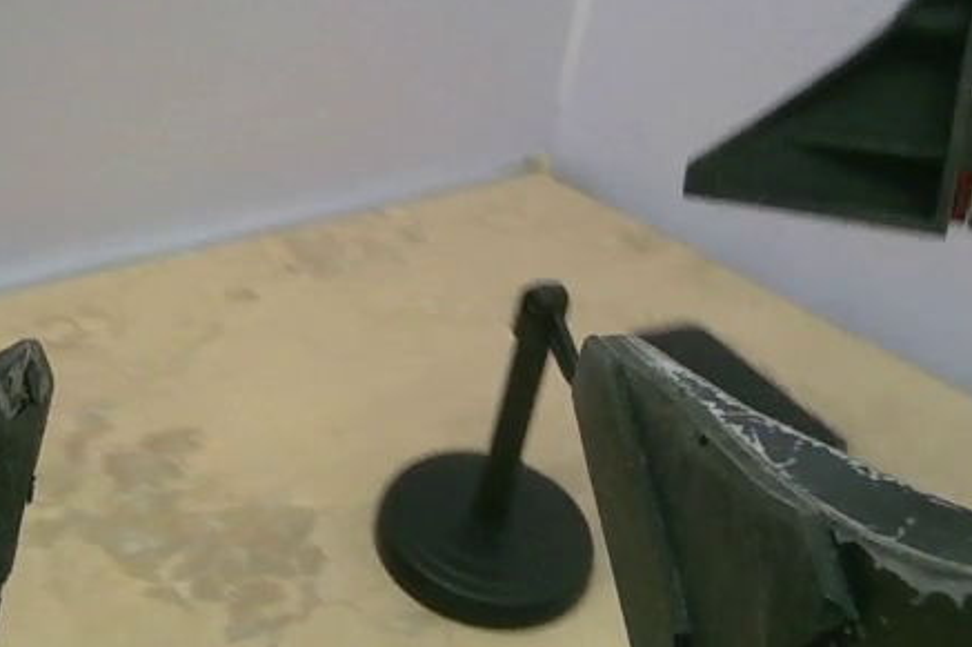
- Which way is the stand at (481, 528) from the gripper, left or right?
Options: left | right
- right
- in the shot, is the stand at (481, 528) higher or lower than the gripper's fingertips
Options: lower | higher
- lower
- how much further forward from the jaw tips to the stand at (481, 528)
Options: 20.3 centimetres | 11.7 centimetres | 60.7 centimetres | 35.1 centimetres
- 11.7 centimetres
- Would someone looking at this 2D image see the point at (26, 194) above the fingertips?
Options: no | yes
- yes
